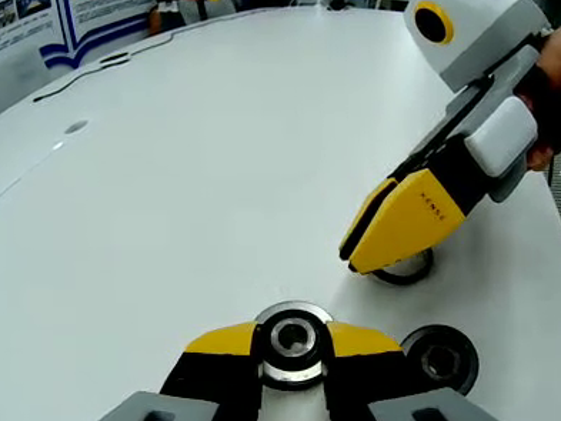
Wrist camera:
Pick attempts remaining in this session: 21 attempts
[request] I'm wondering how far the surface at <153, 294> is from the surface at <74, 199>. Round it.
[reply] The distance of the surface at <74, 199> from the surface at <153, 294> is about 16 cm.
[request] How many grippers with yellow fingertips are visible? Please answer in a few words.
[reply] Two grippers
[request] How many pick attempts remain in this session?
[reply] There are 21 attempts remaining in this session.
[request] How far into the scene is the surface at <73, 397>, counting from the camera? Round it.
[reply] Relative to the camera, the surface at <73, 397> sits at a depth of 12 cm.
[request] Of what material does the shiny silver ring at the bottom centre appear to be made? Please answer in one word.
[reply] Metal
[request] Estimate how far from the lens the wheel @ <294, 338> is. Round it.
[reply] The depth of the wheel @ <294, 338> is 13 cm.
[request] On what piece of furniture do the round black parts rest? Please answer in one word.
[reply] Table
